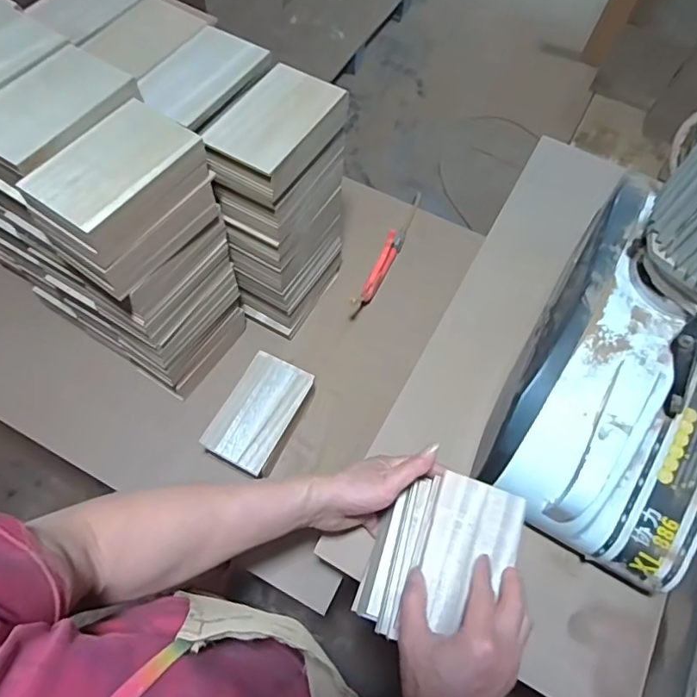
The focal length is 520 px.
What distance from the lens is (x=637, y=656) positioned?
23.73 inches

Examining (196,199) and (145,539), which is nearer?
(145,539)

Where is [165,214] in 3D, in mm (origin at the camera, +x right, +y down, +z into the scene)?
(-202, -146, 565)

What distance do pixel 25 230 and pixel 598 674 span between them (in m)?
0.842

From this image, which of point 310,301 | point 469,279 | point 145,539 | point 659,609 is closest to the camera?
point 145,539

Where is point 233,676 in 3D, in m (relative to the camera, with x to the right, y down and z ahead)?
(-0.073, 0.206, 0.321)

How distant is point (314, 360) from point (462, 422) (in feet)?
0.973

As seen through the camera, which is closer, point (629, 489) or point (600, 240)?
point (629, 489)

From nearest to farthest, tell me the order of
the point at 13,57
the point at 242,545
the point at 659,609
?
1. the point at 242,545
2. the point at 13,57
3. the point at 659,609

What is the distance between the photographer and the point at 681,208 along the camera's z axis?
0.501 m

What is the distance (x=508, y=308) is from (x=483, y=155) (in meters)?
1.554

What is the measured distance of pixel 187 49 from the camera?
0.648 metres

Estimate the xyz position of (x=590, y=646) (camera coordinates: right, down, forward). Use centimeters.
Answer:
(27.6, 34.2, 59.8)

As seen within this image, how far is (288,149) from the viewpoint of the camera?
573 millimetres

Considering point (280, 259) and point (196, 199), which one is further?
point (280, 259)

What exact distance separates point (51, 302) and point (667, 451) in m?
0.917

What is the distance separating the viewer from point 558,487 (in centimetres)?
57.6

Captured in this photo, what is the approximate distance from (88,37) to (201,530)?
23.92 inches

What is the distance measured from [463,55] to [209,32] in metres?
2.175

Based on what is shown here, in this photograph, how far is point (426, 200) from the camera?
199.5cm

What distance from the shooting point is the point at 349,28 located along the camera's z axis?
2236mm

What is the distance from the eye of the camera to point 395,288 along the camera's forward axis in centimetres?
105.8

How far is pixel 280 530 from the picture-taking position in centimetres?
51.4
